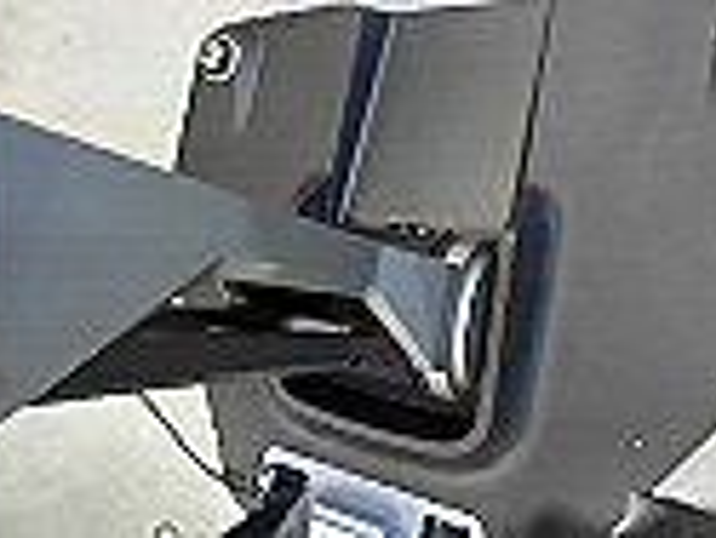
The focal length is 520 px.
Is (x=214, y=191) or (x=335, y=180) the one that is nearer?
(x=214, y=191)

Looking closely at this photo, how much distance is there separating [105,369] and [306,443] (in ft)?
1.163

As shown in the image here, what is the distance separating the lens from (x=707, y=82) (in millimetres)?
355

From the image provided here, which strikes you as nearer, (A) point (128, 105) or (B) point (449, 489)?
(B) point (449, 489)

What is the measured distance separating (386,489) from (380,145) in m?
0.330

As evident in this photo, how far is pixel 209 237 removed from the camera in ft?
0.589

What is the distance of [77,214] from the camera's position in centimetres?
14.6

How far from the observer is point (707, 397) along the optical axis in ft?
1.079

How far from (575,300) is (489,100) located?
0.706 ft

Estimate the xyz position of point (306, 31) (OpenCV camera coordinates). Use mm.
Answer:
(-54, -254, 558)

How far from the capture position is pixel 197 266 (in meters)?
0.177

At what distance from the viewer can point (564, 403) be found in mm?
369

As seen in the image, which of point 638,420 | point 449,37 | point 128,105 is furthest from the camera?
point 128,105

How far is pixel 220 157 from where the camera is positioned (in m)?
0.593

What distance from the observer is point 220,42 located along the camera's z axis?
589 millimetres

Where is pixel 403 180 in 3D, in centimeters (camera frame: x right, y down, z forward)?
(4.6, -8.8, 51.3)

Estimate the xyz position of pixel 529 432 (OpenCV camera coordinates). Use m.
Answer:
(0.129, 0.123, 0.379)

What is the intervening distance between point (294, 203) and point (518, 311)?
0.833 ft

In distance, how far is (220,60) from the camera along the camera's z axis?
23.24 inches

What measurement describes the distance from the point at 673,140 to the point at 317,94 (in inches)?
13.23

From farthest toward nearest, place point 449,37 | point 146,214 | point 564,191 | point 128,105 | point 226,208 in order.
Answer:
point 128,105 → point 449,37 → point 564,191 → point 226,208 → point 146,214

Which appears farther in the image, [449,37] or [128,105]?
[128,105]

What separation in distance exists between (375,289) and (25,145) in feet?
0.594
